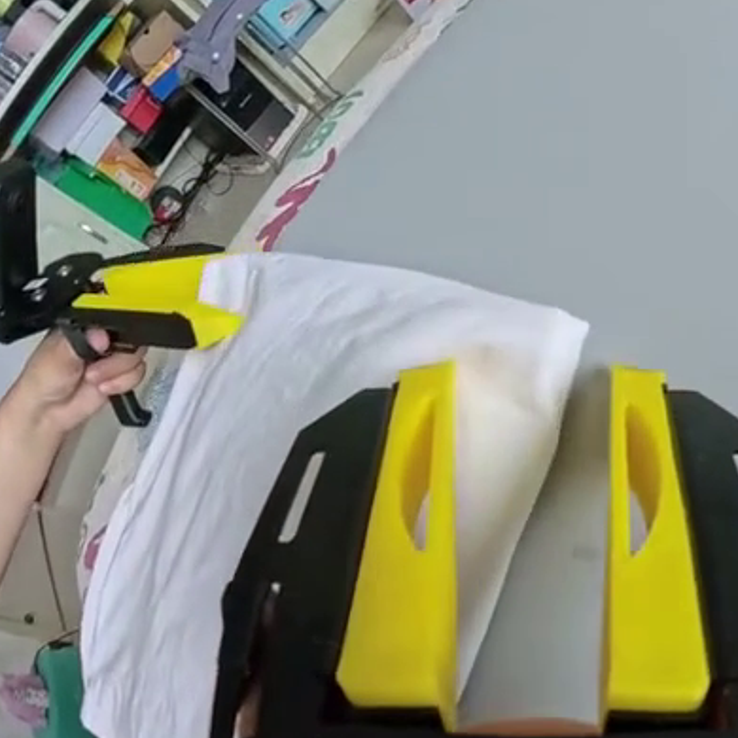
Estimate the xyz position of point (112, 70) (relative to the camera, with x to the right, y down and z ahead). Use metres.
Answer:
(-1.022, -1.074, 1.774)

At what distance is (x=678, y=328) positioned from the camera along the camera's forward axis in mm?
137

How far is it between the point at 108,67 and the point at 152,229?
0.662 m

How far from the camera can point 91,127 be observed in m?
1.753

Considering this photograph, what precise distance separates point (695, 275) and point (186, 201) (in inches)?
93.75

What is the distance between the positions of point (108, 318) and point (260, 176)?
5.480 ft

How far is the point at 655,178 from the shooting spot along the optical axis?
16.6cm

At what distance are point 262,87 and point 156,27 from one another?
1.419 ft

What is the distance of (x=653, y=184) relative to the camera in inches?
6.53

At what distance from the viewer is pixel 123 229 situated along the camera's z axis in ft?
6.122

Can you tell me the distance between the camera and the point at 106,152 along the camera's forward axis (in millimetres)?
1811

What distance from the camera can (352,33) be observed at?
181.1cm

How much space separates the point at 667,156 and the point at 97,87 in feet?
6.996

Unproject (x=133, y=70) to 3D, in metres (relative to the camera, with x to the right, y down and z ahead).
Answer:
(-0.902, -1.030, 1.716)

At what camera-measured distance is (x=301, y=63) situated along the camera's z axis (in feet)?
5.705

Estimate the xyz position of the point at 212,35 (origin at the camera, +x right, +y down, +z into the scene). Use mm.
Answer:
(-443, -825, 1219)

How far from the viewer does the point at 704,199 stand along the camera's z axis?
5.85 inches

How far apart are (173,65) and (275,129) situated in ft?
1.383
